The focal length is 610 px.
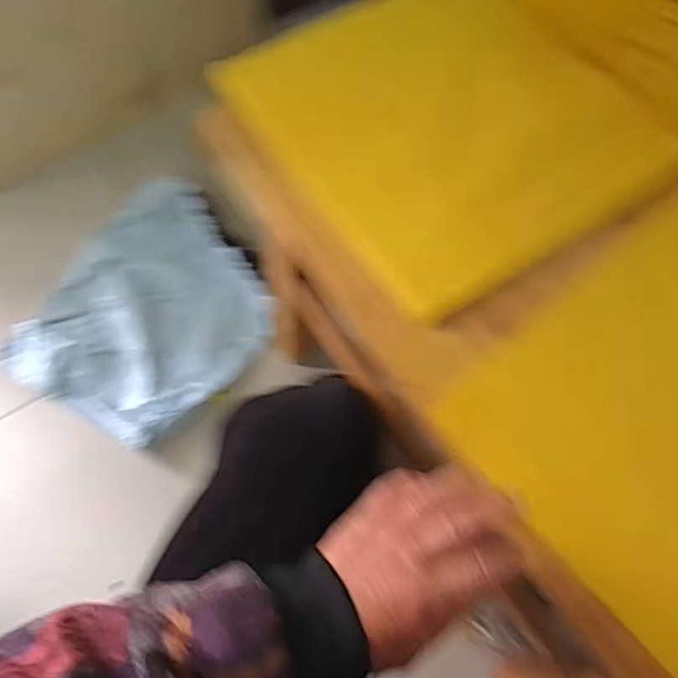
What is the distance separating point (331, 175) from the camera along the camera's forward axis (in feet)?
1.690

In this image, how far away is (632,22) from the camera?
54.4 cm

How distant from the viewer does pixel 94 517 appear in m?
0.887

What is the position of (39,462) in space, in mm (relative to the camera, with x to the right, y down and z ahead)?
(-453, 187, 887)

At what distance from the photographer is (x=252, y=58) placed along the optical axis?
558mm

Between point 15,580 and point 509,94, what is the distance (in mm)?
880

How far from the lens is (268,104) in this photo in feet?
1.755

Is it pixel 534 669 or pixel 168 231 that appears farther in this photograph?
pixel 168 231

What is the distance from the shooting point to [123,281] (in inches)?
38.08

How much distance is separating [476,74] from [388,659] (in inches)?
19.90

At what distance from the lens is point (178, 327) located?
94.7 cm

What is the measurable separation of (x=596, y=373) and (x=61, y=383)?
740mm

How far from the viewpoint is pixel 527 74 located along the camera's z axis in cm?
58.3

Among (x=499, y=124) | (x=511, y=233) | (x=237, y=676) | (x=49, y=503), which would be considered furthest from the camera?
(x=49, y=503)

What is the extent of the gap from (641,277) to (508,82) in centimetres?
22.5

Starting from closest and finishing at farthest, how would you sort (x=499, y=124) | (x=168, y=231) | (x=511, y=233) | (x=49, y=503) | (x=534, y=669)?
(x=511, y=233) < (x=499, y=124) < (x=534, y=669) < (x=49, y=503) < (x=168, y=231)

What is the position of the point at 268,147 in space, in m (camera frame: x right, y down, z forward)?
(-0.063, -0.168, 0.536)

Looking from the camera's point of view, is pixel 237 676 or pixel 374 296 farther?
pixel 374 296

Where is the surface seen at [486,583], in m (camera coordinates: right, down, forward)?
(0.079, 0.133, 0.332)

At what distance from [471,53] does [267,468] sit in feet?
1.419

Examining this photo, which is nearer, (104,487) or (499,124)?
(499,124)

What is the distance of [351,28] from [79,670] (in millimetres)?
566

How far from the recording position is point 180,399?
2.940ft
